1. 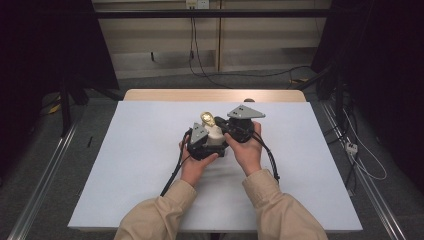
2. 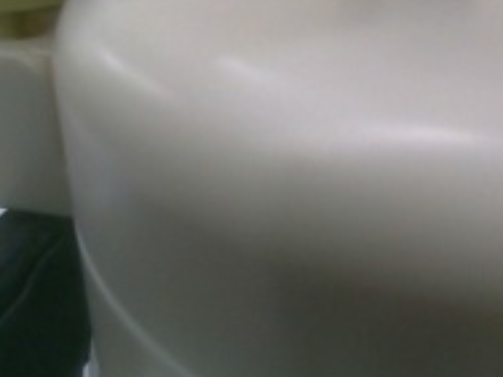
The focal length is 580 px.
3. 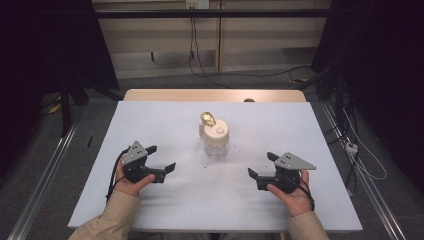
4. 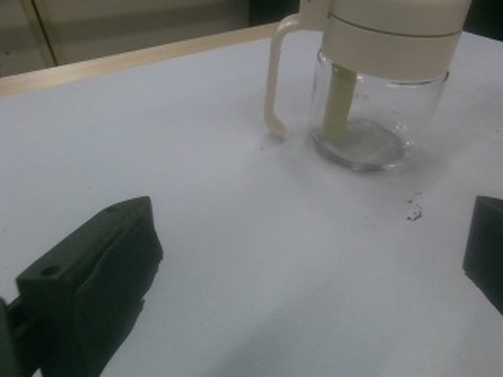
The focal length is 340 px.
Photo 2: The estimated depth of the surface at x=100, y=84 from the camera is 5.6 centimetres.
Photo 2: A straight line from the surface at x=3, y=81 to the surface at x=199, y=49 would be 2.9 centimetres long.
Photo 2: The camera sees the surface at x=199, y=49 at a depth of 5.4 centimetres.
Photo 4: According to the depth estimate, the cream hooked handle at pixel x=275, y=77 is 23.2 centimetres from the camera.
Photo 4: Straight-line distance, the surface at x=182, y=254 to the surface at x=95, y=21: 141.7 centimetres.
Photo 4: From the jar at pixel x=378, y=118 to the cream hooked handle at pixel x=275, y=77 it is 7.4 centimetres.
